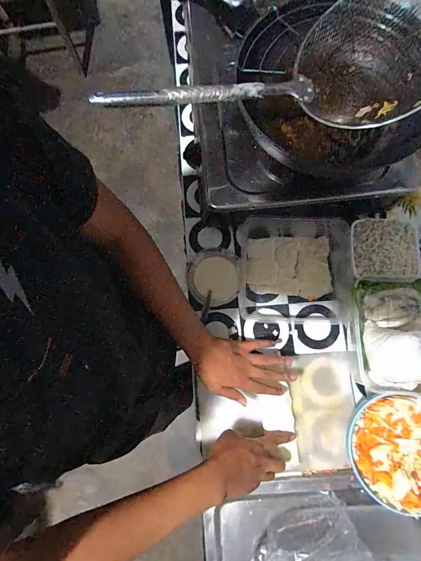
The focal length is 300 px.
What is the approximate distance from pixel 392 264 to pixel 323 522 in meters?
0.46

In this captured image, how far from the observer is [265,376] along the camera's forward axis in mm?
520

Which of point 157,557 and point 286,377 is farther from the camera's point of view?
point 157,557

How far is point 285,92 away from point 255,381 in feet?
1.47

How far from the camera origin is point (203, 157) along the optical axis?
1.992ft

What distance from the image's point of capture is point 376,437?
488 mm

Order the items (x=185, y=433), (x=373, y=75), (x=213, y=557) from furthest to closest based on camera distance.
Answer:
1. (x=185, y=433)
2. (x=213, y=557)
3. (x=373, y=75)

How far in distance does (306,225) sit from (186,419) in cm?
100.7

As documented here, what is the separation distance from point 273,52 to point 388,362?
0.54m

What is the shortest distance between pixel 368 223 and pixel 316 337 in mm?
238

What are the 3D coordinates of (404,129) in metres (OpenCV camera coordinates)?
(0.302, -0.236, 0.467)

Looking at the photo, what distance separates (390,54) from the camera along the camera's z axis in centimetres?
44.0

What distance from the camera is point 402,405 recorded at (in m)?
0.49

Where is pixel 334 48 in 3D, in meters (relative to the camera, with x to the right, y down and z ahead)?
(0.190, -0.357, 0.461)

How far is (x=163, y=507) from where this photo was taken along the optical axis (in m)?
0.38

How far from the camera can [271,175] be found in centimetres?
54.1

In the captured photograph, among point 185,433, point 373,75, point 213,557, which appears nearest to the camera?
point 373,75

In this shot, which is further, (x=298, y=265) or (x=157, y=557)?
(x=157, y=557)

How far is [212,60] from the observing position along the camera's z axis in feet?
2.23

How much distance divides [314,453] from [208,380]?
23.8cm

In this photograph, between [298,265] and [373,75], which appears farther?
[298,265]

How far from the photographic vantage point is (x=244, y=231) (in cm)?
63.4

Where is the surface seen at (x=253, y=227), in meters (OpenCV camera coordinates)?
(0.088, -0.110, 0.624)
